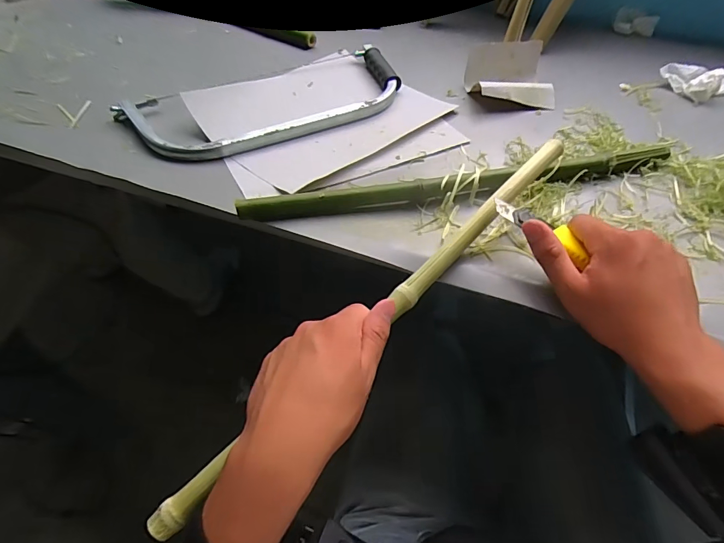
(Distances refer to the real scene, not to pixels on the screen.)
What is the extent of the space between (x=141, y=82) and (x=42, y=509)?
909 mm

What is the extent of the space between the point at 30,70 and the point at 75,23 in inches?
6.36

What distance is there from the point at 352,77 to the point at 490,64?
195 millimetres

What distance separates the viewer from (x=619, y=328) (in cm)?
28.9

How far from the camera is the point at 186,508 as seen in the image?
0.278m

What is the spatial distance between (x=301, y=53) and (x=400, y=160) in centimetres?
32.0

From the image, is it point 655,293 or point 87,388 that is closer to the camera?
point 655,293

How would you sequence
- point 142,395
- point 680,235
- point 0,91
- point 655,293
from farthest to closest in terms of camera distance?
1. point 142,395
2. point 0,91
3. point 680,235
4. point 655,293

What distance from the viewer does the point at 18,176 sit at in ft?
2.410

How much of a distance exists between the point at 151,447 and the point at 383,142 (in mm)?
1087

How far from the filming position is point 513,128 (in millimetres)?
524

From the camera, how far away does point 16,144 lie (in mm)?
484

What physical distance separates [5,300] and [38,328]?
0.378ft

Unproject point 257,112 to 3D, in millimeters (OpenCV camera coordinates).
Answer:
(-134, -205, 542)

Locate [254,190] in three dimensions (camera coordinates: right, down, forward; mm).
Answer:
(-111, -83, 435)

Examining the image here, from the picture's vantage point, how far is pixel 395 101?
21.84 inches

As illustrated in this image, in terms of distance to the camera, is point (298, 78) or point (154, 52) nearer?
point (298, 78)

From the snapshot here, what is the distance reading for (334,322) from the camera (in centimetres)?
29.7

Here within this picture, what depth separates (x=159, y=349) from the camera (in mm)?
1178

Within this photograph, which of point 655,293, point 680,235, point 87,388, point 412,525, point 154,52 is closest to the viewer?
point 655,293

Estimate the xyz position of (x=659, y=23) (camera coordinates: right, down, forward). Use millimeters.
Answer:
(494, -411, 671)

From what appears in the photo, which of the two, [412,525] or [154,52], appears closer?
[412,525]

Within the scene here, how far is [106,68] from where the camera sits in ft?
2.043
